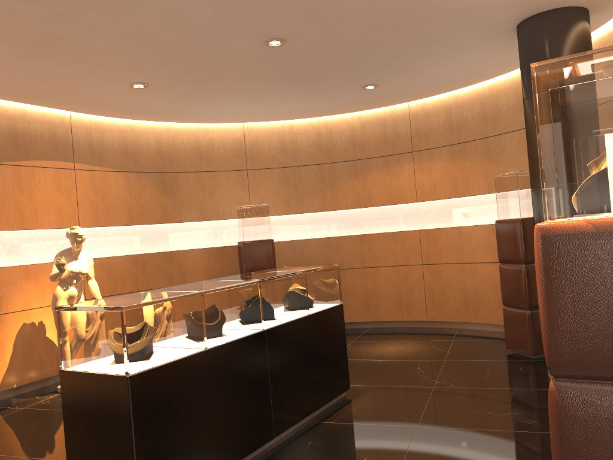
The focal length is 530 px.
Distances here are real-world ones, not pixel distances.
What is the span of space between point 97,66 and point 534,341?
17.2 feet

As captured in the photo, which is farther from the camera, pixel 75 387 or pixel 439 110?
pixel 439 110

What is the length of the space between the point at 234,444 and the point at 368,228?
5.07 metres

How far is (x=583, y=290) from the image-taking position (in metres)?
1.58

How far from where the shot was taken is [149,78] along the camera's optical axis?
18.4 feet

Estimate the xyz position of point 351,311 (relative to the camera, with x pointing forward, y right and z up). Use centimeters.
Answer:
(823, 70, -127)

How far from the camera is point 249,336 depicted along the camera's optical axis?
3732 millimetres

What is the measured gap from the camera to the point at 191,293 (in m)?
3.29

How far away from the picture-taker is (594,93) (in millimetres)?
1586

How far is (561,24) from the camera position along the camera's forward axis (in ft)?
15.2

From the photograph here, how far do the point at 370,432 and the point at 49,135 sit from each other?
16.9 feet

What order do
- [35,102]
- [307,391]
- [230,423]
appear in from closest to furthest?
[230,423] < [307,391] < [35,102]

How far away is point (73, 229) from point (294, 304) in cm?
302

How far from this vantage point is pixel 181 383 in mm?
3150

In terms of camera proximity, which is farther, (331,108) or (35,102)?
(331,108)

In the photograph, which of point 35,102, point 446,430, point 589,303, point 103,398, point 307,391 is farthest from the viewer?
point 35,102

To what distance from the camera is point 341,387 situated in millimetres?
4818

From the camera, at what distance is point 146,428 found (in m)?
2.91

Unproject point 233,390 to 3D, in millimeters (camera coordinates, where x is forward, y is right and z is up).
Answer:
(3540, -489, -1068)

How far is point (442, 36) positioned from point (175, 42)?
2.52 m

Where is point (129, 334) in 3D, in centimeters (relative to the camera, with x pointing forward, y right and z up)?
(286, -96, -56)

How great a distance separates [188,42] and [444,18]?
2276 mm

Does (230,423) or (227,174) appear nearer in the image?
(230,423)
